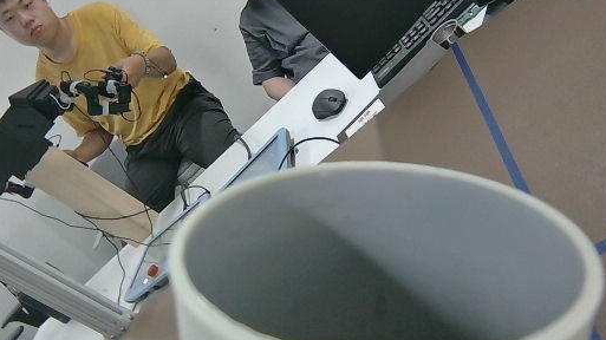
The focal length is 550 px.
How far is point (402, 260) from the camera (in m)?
0.145
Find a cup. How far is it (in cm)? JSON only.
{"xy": [351, 293], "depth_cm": 14.9}
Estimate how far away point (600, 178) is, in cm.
42.9
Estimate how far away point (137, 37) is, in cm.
204.1
